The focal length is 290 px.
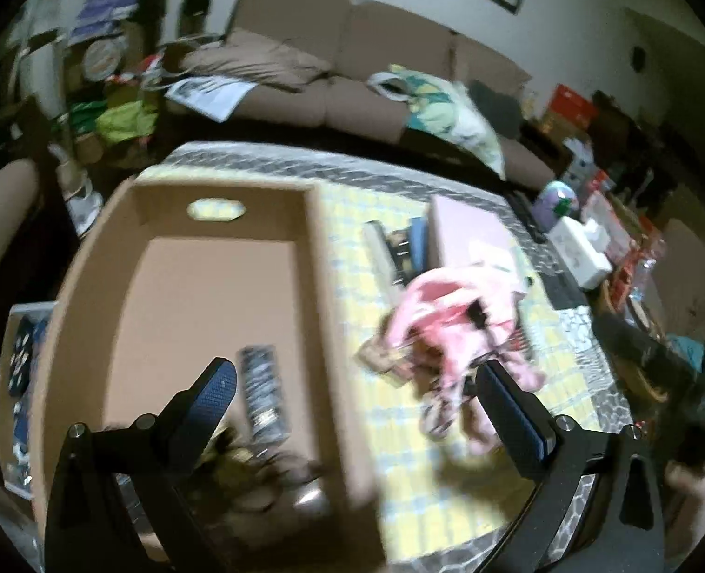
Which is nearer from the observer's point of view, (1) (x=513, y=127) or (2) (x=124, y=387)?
(2) (x=124, y=387)

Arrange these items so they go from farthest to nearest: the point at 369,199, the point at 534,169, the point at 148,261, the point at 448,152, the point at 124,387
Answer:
the point at 534,169 > the point at 448,152 > the point at 369,199 > the point at 148,261 > the point at 124,387

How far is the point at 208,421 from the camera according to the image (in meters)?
0.082

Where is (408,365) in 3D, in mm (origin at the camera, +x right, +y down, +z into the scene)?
(61, 86, 300)

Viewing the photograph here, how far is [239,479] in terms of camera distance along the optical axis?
0.518ft

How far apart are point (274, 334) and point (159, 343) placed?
0.120 metres

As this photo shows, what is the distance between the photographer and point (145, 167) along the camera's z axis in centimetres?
93.7

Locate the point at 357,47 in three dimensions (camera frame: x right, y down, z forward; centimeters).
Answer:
(2.1, -121.0, 108.1)

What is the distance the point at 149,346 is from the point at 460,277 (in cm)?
31.6

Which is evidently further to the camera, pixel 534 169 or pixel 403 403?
pixel 534 169

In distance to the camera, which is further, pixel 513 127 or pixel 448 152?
pixel 513 127

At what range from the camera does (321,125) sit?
2.944 ft

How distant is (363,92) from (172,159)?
0.889 m

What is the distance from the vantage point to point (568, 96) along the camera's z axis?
132.3cm

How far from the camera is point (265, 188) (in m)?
0.285

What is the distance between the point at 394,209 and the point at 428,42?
4.529 feet

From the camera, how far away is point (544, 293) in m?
0.459

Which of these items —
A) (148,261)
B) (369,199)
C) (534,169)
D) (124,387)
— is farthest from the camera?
(534,169)

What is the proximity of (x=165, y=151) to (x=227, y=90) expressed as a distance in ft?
1.337

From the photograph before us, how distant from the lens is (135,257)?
26.3 cm

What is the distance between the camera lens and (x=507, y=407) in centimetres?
8.0

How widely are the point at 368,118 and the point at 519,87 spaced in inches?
46.15

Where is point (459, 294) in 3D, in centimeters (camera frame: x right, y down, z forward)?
(10.2, 0.8, 26.1)
